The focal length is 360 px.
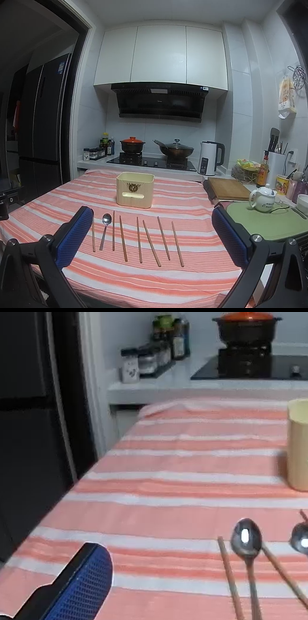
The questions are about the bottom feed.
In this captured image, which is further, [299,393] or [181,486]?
[299,393]

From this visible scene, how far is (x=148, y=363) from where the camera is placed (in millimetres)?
1205

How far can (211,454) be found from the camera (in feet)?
2.475

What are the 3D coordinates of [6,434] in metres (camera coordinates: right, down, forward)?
(-0.581, -0.110, 1.330)

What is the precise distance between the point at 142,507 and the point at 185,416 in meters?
0.439

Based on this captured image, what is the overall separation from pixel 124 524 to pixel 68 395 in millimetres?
698

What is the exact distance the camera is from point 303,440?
1.779 ft

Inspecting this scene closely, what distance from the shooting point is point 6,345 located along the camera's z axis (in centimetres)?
117.3

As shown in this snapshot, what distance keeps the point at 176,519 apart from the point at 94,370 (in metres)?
0.690

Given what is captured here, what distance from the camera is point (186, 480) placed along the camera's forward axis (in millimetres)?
667

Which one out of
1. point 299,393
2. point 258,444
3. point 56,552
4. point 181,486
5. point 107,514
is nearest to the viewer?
point 56,552

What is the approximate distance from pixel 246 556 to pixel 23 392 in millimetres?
1029

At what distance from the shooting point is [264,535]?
495 mm

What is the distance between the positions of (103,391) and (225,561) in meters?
0.813

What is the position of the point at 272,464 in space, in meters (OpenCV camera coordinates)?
(0.229, -0.003, 0.681)

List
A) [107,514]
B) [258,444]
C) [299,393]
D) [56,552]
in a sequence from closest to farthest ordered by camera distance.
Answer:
1. [56,552]
2. [107,514]
3. [258,444]
4. [299,393]

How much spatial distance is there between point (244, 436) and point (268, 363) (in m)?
0.538

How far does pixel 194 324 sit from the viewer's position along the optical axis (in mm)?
1568

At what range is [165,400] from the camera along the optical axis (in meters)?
1.084

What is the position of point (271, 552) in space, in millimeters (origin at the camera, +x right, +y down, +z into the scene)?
(152, 118, 463)

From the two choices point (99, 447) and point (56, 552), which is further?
point (99, 447)

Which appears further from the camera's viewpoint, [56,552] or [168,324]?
[168,324]

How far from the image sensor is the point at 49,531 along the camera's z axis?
578 millimetres
